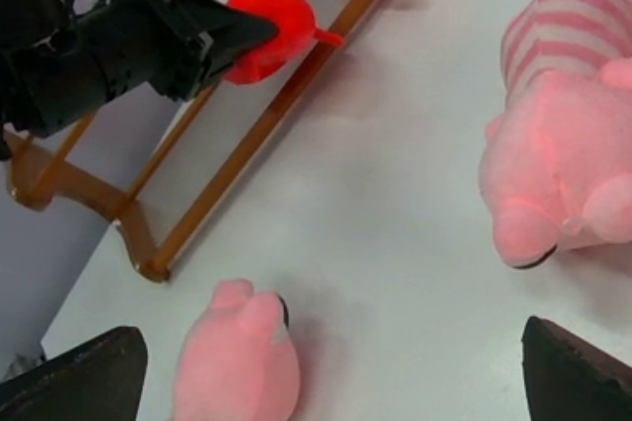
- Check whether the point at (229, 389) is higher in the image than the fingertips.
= Nope
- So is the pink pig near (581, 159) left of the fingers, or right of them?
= right
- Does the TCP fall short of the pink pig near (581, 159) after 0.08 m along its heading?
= Yep
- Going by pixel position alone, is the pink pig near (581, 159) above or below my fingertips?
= Above
